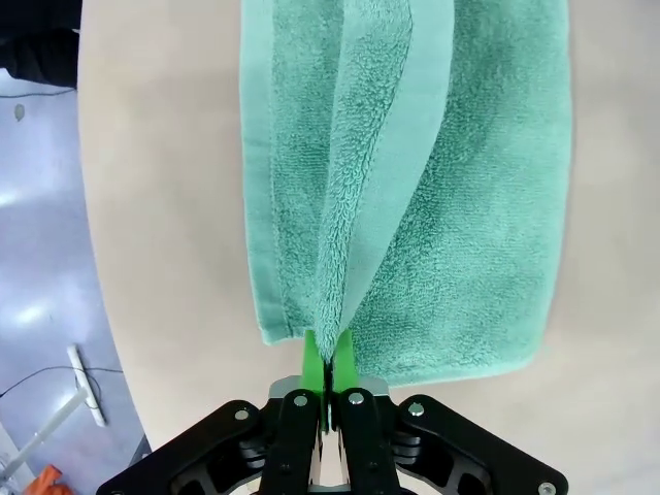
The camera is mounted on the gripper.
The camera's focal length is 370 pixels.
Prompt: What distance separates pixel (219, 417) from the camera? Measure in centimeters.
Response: around 10.2 centimeters

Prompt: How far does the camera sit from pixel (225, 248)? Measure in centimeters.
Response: around 21.1 centimeters

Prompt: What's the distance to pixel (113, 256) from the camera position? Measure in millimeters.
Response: around 227 millimeters

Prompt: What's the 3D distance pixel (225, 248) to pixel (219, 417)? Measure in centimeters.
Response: around 12.4 centimeters

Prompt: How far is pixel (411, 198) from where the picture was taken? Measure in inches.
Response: around 7.1 inches

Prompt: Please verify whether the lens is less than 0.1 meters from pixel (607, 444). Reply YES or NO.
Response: NO

